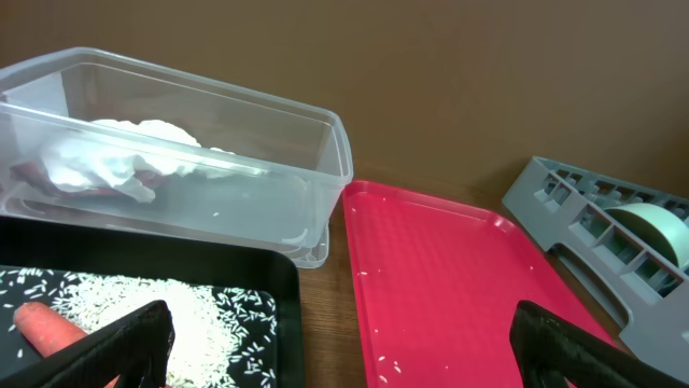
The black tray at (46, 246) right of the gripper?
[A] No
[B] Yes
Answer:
A
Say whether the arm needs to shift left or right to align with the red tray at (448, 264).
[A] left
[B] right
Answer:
B
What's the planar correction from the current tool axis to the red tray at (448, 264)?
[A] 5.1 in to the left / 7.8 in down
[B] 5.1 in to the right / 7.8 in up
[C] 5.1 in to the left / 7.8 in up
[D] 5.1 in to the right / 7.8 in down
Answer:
D
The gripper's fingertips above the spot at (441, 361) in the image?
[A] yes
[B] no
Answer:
A
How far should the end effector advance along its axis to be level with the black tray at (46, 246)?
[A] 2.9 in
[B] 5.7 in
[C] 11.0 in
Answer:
B
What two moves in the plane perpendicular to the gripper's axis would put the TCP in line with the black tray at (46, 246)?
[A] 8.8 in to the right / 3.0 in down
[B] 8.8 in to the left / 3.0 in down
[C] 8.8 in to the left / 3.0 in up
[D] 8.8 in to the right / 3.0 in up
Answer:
B
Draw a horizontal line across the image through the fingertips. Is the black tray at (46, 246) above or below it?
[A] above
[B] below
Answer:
A
